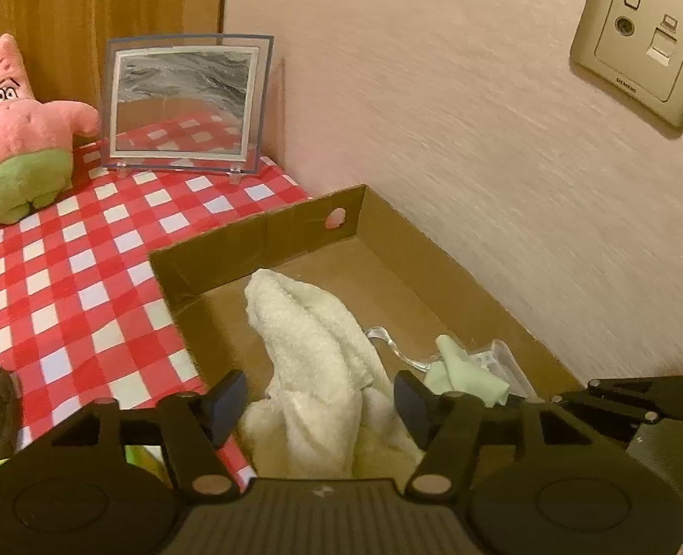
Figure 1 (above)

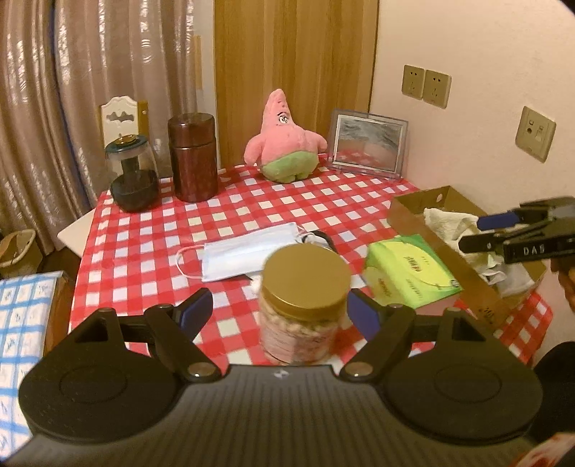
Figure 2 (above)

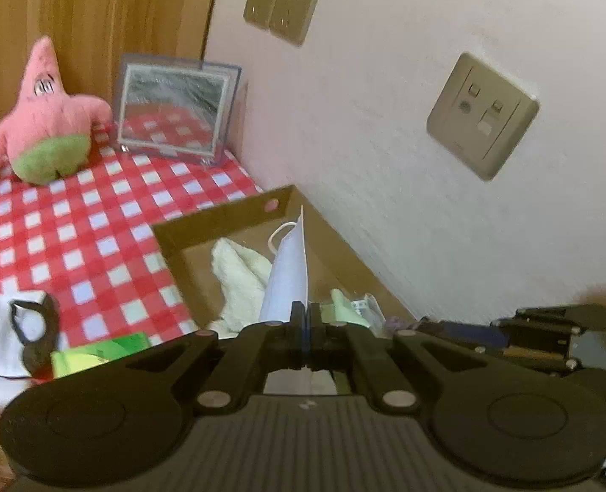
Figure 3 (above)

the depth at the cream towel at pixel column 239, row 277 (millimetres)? 310 millimetres
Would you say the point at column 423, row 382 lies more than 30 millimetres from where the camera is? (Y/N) Y
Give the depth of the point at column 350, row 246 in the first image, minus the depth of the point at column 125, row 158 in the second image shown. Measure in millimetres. -123 millimetres
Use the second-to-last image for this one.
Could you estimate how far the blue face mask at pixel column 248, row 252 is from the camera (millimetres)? 438 millimetres
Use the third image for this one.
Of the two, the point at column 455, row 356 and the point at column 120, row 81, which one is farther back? The point at column 120, row 81
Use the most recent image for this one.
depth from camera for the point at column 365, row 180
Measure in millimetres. 368 millimetres
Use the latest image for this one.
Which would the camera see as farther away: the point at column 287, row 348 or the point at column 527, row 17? The point at column 527, row 17
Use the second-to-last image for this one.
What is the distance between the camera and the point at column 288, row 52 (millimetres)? 613 millimetres
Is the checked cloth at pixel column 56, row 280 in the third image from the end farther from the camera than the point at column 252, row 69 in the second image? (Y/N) N
